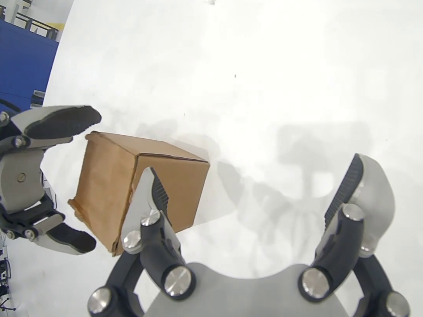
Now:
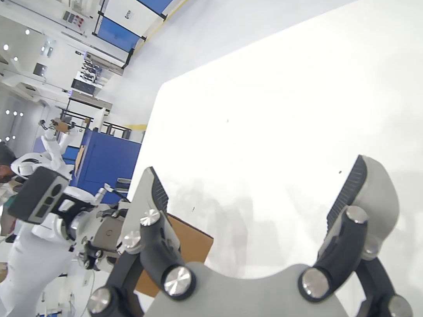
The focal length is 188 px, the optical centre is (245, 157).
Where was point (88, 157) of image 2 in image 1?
out of view
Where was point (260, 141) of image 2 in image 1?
[284, 41]
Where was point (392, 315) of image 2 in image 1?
on the gripper
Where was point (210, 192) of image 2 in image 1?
[175, 122]
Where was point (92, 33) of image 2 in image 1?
out of view
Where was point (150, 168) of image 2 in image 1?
moved
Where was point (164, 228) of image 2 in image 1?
on the gripper
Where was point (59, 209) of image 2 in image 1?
out of view
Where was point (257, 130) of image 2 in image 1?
[279, 20]
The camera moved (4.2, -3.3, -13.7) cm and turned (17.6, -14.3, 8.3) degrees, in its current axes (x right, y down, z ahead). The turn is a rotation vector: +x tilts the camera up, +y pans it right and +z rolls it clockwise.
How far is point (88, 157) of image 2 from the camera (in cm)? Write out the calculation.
Match in image 1: out of view, so can't triangulate
Estimated depth: about 113.9 cm
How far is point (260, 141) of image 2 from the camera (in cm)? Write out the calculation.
Match in image 1: (284, 41)
Lens distortion: small
Without the rotation = (284, 41) rotated by (-17.6, 14.3, -8.3) degrees = (315, 98)
Parallax in x = 315 - 260 = 55 px
Pixels from centre = 315 - 245 = 70 px
Depth = (focal length * move right - pixels from centre * move ahead) / parallax = (188 * 4.2 - 70 * (-13.7)) / 55 = (789.6 - (-959)) / 55 = 1748.6 / 55 = 31.8 cm
